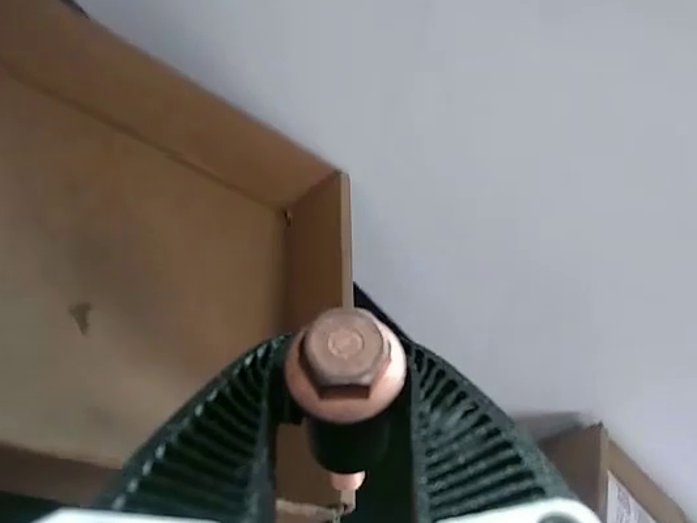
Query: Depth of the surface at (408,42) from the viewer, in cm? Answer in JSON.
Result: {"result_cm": 26}
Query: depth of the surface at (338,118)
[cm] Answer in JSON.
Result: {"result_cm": 29}
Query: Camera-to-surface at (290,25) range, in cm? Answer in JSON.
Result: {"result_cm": 27}
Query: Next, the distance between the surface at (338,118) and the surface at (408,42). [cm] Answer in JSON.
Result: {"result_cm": 5}
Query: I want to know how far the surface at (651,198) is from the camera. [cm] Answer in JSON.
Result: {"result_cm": 26}
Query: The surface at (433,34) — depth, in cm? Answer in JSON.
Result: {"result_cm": 25}
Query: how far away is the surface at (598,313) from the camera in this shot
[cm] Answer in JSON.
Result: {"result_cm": 30}
